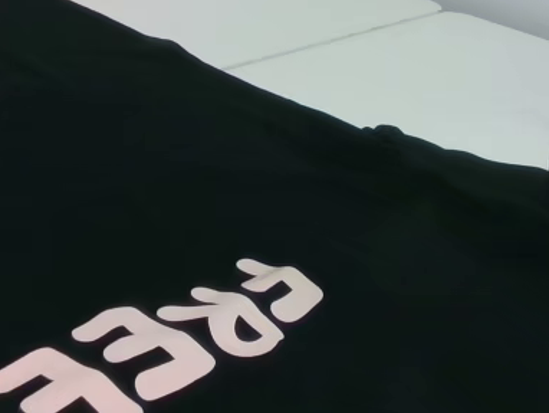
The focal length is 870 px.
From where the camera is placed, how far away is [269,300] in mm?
381

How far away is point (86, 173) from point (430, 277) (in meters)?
0.182

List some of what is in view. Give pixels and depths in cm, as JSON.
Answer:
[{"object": "shirt", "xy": [137, 176], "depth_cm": 46.1}]

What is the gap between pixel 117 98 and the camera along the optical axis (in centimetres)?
54.4

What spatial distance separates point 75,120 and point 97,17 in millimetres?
189

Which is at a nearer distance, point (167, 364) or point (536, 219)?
point (167, 364)

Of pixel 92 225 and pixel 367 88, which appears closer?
pixel 92 225

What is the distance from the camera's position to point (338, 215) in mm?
457

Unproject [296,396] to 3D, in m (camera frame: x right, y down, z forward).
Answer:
(0.008, 0.070, 0.329)

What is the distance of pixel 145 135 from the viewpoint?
50.4 cm

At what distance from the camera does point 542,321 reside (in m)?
0.400

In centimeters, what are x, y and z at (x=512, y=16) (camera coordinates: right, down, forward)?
(24.1, -19.3, 87.9)

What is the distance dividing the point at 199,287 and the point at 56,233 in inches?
2.83

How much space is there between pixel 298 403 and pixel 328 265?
0.326 feet

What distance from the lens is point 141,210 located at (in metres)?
0.430

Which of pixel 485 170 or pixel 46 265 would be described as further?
pixel 485 170

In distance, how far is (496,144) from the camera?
1.946ft

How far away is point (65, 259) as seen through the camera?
1.256ft
